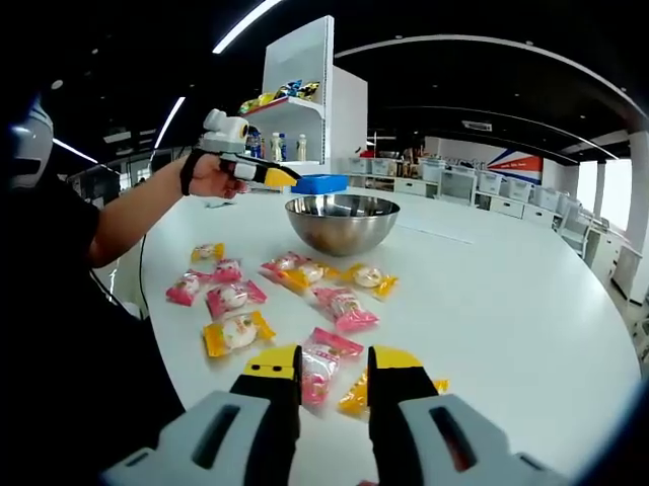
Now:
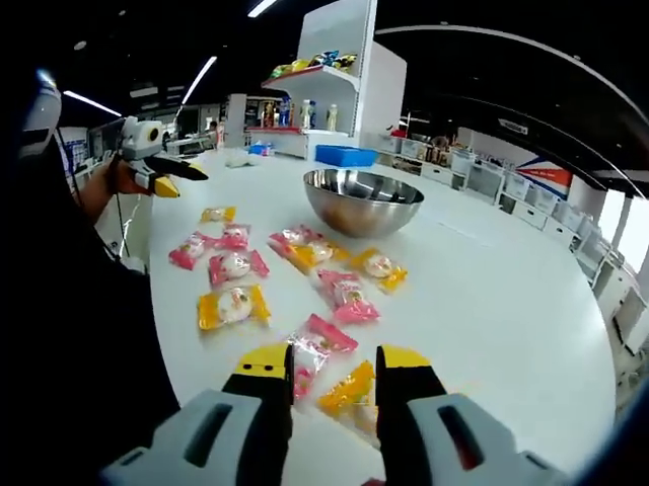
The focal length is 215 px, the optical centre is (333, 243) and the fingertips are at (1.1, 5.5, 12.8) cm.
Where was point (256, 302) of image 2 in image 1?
[259, 325]
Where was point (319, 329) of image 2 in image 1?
[325, 340]
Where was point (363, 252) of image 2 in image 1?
[351, 268]
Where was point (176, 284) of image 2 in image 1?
[178, 319]
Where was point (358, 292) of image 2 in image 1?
[354, 301]
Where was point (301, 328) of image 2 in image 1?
[307, 341]
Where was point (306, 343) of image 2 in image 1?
[315, 353]
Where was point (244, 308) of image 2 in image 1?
[249, 332]
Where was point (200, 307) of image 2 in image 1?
[205, 336]
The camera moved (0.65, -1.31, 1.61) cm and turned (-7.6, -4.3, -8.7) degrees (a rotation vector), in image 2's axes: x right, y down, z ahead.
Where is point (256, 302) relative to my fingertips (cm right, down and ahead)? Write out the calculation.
Same point in image 1: (259, 325)
Lens distortion: too large to triangulate
Depth ~ 19.5 cm
Right of the camera ~ -7.6 cm
Down from the camera ~ 5.8 cm
Offset = (right, down, depth) - fingertips = (-7.6, 5.8, 19.5) - (1.1, 5.5, 12.8) = (-8.7, 0.3, 6.7) cm
Would closing now pinch that exact spot? no
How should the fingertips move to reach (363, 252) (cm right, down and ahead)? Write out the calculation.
Same point in image 1: (351, 268)
Lens distortion: small
With the camera's turn undone = (351, 268) rotated by (7.6, 4.3, 8.7) degrees = (365, 243)
Shift in y = 243 - 252 = -9 px, too small to triangulate
Depth ~ 29.5 cm
Right of the camera = (x - centre x) * depth / focal length = (363 - 333) * 29.5 / 215 = 4.1 cm
Down from the camera = (y - centre y) * depth / focal length = (252 - 243) * 29.5 / 215 = 1.2 cm
Offset = (right, down, depth) - fingertips = (4.1, 1.2, 29.5) - (1.1, 5.5, 12.8) = (3.0, -4.3, 16.7) cm
Would closing now pinch that exact spot? no
